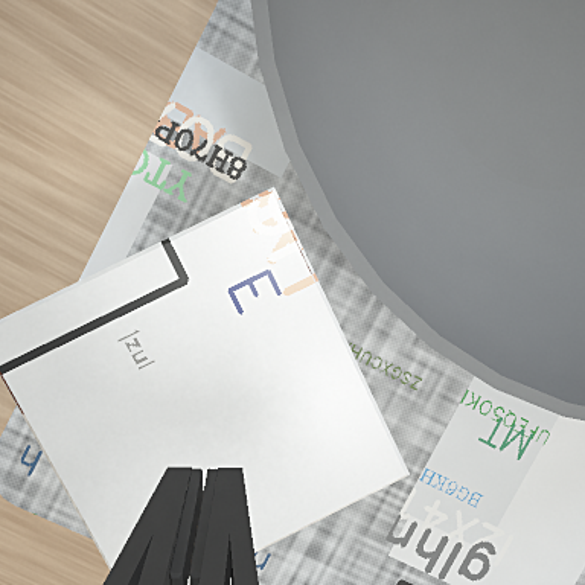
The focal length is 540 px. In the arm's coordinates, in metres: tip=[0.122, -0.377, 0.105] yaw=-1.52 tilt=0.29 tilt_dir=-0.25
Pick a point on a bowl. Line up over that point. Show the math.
Bowl: pixel (489, 180)
Spot straight below the gripper: (209, 437)
Error right in the picture ≈ 0.080 m
Error up in the picture ≈ 0.054 m
Picture right, in the arm's axes = (cos(yaw), sin(yaw)) = (cos(-1.52), sin(-1.52)) = (0.051, -0.999)
Picture up, in the arm's axes = (-sin(yaw), cos(yaw)) = (0.999, 0.051)
Move = error right × picture right + error up × picture up = 0.080 × (0.051, -0.999) + 0.054 × (0.999, 0.051) = (0.058, -0.077) m
Target = tip + move = (0.122, -0.377) + (0.058, -0.077) = (0.180, -0.454) m
Length of the move = √(0.058² + (-0.077)²) = 0.096 m
Lined up already (within 0.02 m)? 0.096 ≥ 0.02, so no
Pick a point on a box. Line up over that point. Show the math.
Box: pixel (198, 380)
Spot straight below the gripper: (209, 437)
Error right in the picture ≈ -0.001 m
Error up in the picture ≈ 0.011 m
Picture right, in the arm's axes = (cos(yaw), sin(yaw)) = (cos(-1.52), sin(-1.52)) = (0.051, -0.999)
Picture up, in the arm's axes = (-sin(yaw), cos(yaw)) = (0.999, 0.051)
Move = error right × picture right + error up × picture up = -0.001 × (0.051, -0.999) + 0.011 × (0.999, 0.051) = (0.011, 0.002) m
Target = tip + move = (0.122, -0.377) + (0.011, 0.002) = (0.133, -0.375) m
Length of the move = √(0.011² + 0.002²) = 0.011 m
Lined up already (within 0.02 m)? 0.011 < 0.02, so yes
